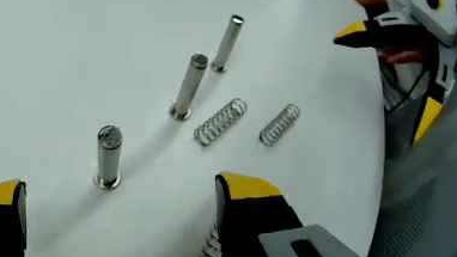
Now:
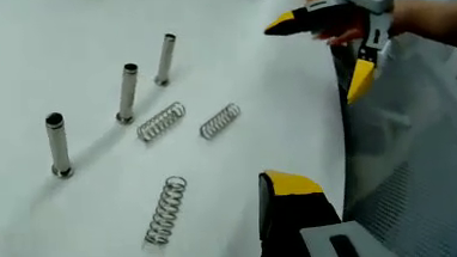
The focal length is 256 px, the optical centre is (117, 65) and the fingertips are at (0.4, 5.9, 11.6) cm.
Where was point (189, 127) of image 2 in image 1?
[248, 129]
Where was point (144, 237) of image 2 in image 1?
out of view
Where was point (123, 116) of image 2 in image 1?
[178, 111]
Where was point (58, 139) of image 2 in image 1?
[109, 157]
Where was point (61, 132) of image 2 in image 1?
[116, 152]
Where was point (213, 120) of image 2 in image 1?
[273, 122]
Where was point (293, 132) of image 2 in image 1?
[346, 143]
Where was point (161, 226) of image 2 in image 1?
[215, 250]
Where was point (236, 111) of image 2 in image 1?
[296, 113]
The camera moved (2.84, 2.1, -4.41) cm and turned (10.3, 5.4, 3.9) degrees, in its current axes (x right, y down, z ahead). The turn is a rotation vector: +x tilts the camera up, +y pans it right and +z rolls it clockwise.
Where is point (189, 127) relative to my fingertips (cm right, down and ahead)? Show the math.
Same point in image 1: (248, 129)
Lens distortion: too large to triangulate
Depth ≈ 23.3 cm
Right of the camera ≈ 6.9 cm
Down from the camera ≈ 5.9 cm
From the fingertips = (right, down, depth) − fingertips = (6.9, 5.9, 23.3) − (0.4, 5.9, 11.6) = (6.5, 0.0, 11.7) cm
Between the fingers? no
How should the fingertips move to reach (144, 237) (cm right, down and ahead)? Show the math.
Same point in image 1: out of view, so can't triangulate
Depth ≈ 14.2 cm
Right of the camera ≈ 1.8 cm
Down from the camera ≈ 11.5 cm
From the fingertips = (right, down, depth) − fingertips = (1.8, 11.5, 14.2) − (0.4, 5.9, 11.6) = (1.4, 5.6, 2.6) cm
Between the fingers? no
